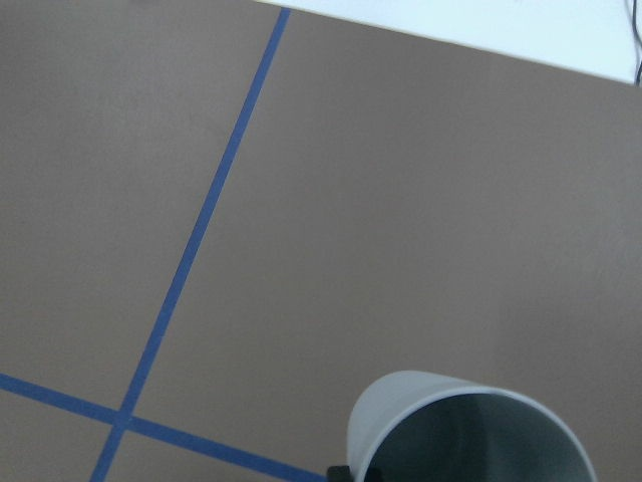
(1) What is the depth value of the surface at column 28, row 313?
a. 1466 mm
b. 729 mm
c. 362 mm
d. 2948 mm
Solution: c.
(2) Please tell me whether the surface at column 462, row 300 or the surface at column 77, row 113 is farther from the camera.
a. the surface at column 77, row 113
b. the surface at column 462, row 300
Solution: a.
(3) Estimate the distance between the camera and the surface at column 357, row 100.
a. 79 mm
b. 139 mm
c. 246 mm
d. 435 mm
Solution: d.
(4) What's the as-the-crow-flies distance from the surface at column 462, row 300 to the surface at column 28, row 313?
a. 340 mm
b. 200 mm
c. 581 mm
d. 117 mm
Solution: a.
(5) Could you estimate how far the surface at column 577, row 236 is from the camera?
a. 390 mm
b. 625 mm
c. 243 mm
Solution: a.
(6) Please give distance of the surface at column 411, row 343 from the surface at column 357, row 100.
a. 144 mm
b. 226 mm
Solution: b.
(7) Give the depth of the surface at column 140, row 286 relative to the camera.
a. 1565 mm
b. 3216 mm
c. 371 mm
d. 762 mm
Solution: c.
